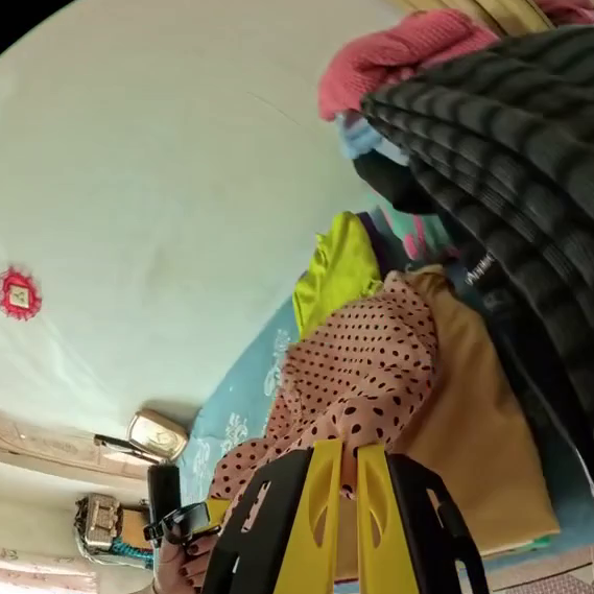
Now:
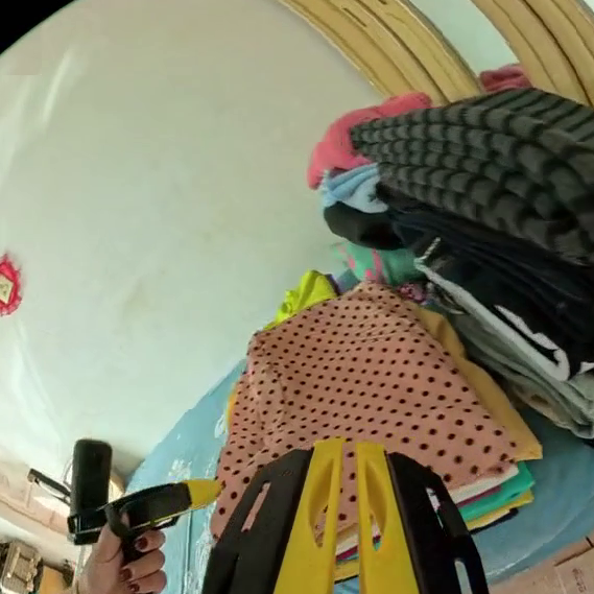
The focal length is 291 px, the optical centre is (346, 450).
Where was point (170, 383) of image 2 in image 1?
[213, 338]
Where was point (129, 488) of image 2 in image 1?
[192, 435]
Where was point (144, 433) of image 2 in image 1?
[196, 385]
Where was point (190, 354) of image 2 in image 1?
[226, 309]
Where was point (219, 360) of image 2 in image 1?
[257, 309]
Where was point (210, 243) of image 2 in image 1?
[220, 197]
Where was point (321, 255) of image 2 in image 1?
[348, 186]
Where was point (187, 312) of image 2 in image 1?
[214, 270]
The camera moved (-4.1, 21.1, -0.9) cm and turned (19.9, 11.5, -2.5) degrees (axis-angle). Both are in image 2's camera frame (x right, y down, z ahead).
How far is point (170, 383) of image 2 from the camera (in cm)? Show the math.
Same point in image 1: (213, 338)
Lens distortion: too large to triangulate
Depth ~ 138.5 cm
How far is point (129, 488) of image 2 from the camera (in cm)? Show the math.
Same point in image 1: (192, 435)
Lens distortion: too large to triangulate
Depth ~ 161.4 cm
